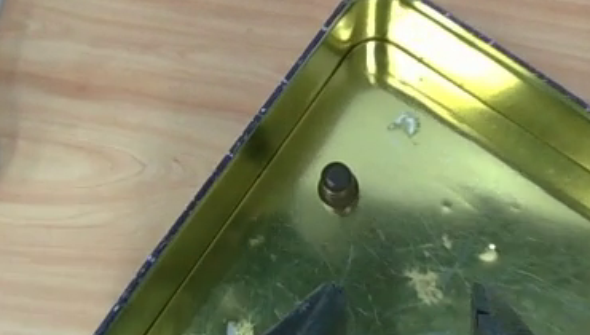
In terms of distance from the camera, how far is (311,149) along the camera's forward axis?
27.3cm

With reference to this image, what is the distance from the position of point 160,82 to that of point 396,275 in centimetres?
12.1

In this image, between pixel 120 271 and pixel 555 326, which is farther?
pixel 120 271

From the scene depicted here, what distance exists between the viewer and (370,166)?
0.894 feet

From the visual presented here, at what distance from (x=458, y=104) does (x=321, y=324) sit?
176 mm

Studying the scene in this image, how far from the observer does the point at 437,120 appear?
10.78 inches

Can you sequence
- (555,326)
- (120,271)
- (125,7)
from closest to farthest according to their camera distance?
(555,326), (120,271), (125,7)

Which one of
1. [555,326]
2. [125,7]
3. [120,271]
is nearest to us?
[555,326]

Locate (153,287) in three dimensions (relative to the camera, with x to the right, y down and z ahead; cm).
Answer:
(-4.3, 3.8, 22.6)

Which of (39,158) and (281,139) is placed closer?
(281,139)

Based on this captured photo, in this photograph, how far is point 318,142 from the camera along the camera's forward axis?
274mm

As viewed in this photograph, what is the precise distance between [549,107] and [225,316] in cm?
14.3

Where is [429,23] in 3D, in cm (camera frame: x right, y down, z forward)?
(4.7, -5.0, 23.8)

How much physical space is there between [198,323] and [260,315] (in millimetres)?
23

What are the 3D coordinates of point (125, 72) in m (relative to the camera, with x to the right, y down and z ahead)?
(-0.065, -0.037, 0.293)

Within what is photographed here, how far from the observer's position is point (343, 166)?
263mm

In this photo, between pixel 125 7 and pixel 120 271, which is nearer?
pixel 120 271

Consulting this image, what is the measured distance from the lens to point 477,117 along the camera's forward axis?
0.27m

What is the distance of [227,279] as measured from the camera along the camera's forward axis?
26.8 centimetres

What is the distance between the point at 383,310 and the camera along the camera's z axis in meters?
0.26

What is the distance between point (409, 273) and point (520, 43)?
0.11m

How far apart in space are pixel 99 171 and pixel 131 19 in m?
0.06

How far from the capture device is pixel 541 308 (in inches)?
10.00
